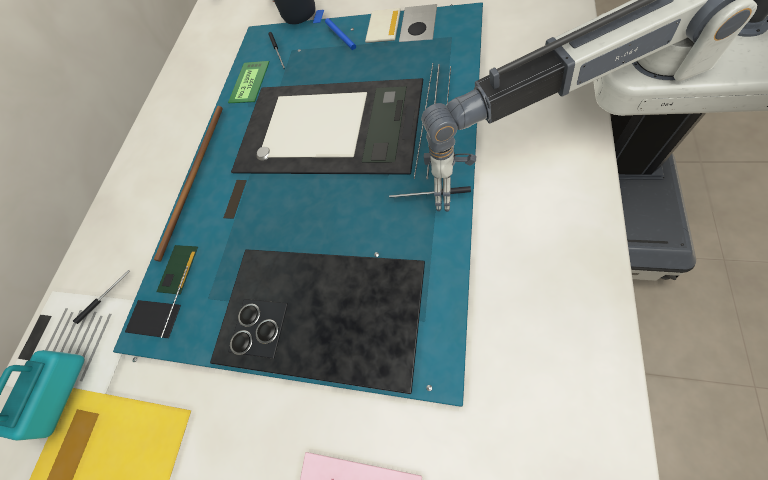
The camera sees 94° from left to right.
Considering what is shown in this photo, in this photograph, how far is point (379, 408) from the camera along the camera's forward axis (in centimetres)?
86.2

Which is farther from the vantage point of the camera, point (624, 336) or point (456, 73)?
point (456, 73)

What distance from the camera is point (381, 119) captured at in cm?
120.4

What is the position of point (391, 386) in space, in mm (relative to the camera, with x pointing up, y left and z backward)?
(-353, -18, -858)

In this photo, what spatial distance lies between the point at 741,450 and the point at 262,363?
1.650m

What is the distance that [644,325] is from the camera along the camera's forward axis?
1459 millimetres

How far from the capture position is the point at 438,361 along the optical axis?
86.8 centimetres

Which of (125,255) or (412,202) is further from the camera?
(125,255)

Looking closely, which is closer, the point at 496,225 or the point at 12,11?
the point at 496,225

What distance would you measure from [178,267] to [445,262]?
0.835 meters

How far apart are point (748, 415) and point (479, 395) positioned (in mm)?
1204

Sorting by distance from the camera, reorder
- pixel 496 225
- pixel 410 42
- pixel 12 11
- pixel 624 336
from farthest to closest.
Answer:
pixel 12 11 > pixel 410 42 > pixel 496 225 > pixel 624 336

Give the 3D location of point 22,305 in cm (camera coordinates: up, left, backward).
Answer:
(-30.0, 165.7, -163.2)

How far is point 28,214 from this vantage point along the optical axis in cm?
163.7

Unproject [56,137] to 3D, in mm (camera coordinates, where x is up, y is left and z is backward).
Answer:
(498, 1592, -1731)

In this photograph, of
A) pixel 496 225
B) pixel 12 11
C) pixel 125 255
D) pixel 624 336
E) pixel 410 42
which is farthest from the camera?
pixel 12 11

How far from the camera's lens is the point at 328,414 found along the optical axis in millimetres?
879

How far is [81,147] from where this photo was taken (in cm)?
184.4

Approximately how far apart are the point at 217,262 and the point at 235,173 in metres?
0.332

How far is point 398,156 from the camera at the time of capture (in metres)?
1.131

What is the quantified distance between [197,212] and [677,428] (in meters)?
1.882

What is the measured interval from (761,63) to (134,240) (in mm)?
1786

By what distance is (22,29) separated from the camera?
158.2 cm
